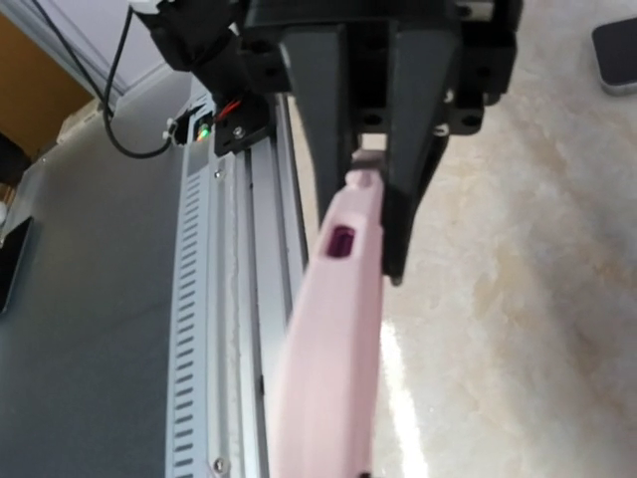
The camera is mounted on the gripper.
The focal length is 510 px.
From the viewpoint of this photo, pixel [538, 321] is 10.3 in away.
Pixel [174, 391] has a depth from the camera of 14.7 in.
Looking through the camera, pixel [470, 434] is about 9.8 in away.
Along the camera's viewing axis, pixel [331, 270] is 3.4 in out.
Pixel [406, 225] and pixel [79, 344] are 16.9 in apart.
Of pixel [79, 344] and pixel [406, 225], the one in front from the camera's view is pixel [406, 225].
The camera depth at pixel [285, 35] is 6.1 in.
From pixel [285, 35] to pixel [174, 391] it is 11.8 in.
